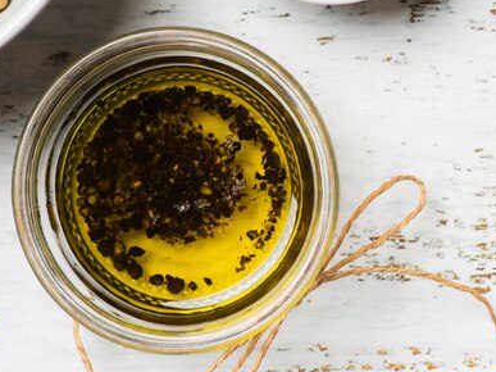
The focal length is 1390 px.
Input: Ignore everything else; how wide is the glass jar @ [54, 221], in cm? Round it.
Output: 8 cm
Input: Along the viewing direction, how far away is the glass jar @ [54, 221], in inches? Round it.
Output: 14 in
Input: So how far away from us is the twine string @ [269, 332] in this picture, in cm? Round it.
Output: 36 cm
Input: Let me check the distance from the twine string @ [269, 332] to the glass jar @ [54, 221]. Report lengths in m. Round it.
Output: 0.06 m
